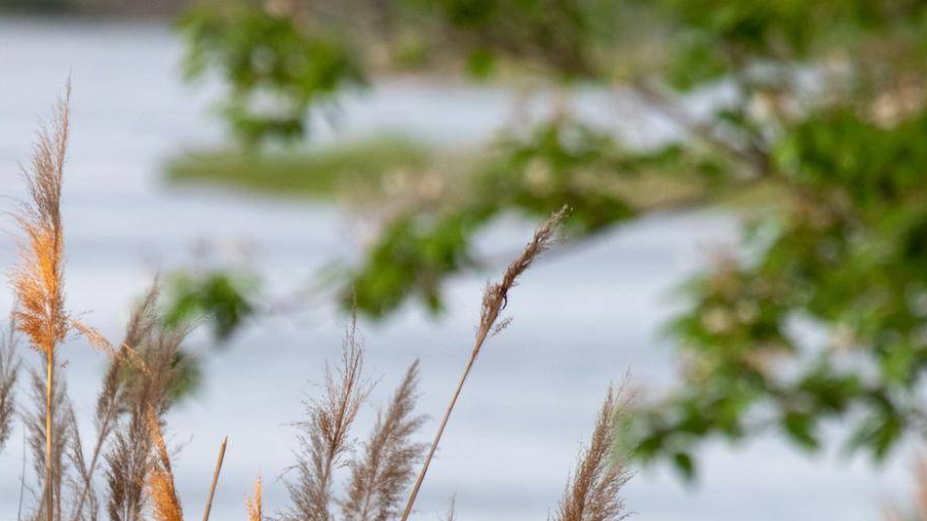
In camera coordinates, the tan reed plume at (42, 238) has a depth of 2.65 metres.
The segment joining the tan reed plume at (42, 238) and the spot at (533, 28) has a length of 1.07 metres.
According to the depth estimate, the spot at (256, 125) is 3.47 metres from the camera.
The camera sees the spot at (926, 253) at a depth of 3.28 metres.
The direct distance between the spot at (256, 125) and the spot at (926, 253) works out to 0.89 metres.
